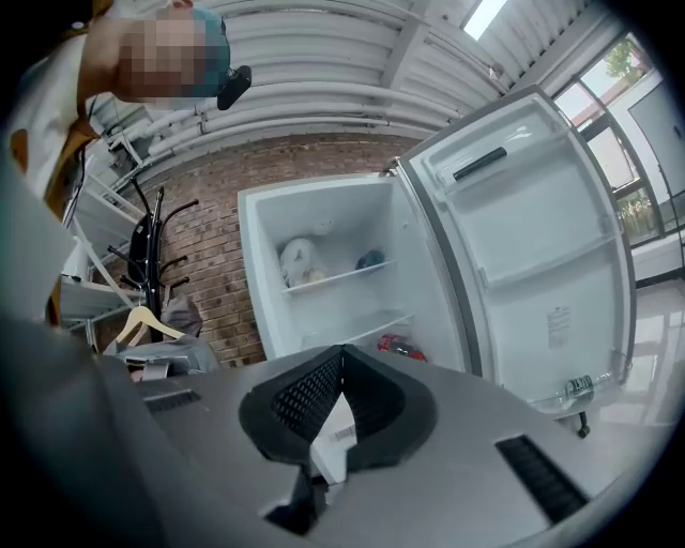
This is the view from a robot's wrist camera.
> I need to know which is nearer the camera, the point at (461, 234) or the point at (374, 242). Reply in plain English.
Looking at the point at (461, 234) and the point at (374, 242), the camera sits closer to the point at (461, 234).
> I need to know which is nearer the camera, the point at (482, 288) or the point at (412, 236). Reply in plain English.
Looking at the point at (482, 288) and the point at (412, 236), the camera sits closer to the point at (482, 288).
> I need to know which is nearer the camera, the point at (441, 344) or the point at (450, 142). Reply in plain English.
Looking at the point at (441, 344) and the point at (450, 142), the camera sits closer to the point at (450, 142).
